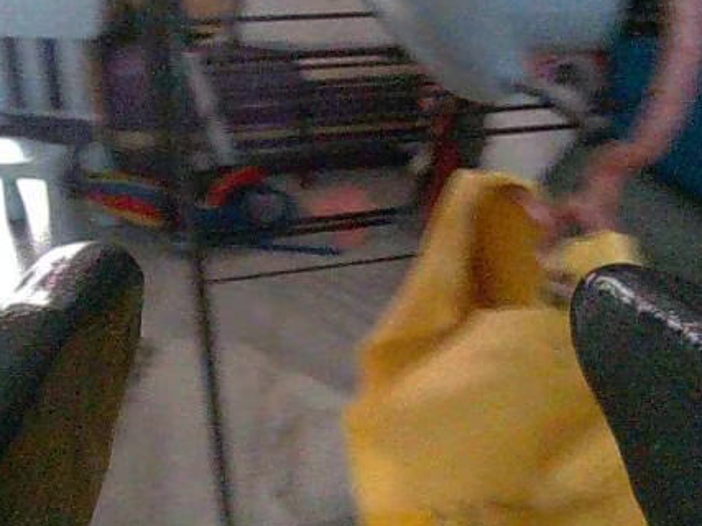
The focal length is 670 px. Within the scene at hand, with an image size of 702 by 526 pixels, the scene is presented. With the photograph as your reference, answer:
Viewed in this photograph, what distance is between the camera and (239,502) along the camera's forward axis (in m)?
0.915

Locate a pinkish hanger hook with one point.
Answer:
[683, 53]

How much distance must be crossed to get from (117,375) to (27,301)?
0.057 feet

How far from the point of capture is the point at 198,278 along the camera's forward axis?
728mm

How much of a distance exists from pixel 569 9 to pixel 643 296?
0.302 feet

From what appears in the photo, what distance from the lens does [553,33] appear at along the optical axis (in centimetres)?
15.3

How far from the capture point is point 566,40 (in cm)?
15.5

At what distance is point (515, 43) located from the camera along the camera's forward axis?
0.141 metres

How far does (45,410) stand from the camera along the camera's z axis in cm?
6.6

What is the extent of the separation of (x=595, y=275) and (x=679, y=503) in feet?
0.106

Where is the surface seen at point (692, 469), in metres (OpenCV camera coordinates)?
(0.037, 0.022, 0.074)

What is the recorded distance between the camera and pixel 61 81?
1.254m

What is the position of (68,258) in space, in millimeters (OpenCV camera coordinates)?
(-38, -1, 87)

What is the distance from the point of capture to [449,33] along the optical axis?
0.141 meters
